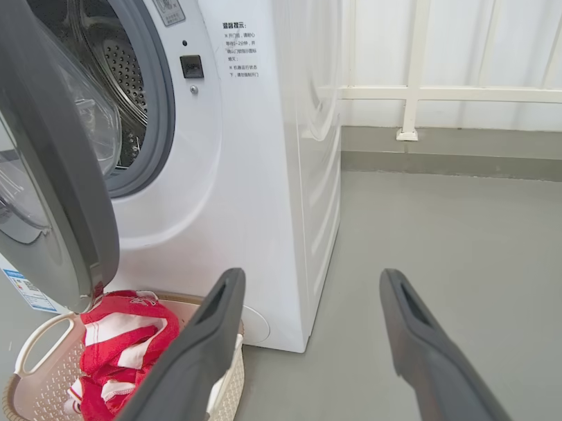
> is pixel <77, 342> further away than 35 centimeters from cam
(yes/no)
yes
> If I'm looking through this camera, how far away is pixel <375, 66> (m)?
1.243
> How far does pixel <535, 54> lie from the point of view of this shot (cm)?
108.6
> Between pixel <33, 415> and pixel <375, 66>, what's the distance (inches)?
51.5
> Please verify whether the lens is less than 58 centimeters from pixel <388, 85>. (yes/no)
no
